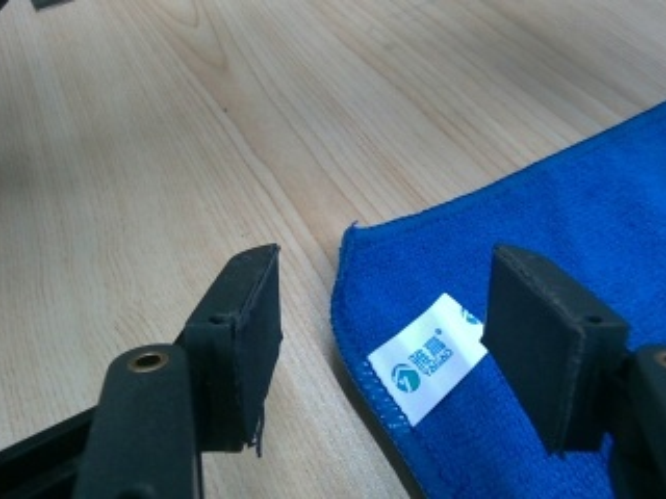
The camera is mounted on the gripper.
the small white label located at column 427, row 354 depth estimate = 12.8 cm
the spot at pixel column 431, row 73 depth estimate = 19.6 cm
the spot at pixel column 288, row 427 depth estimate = 12.1 cm
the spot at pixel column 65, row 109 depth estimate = 19.7 cm
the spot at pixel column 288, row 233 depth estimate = 15.5 cm
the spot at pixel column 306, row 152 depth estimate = 17.5 cm
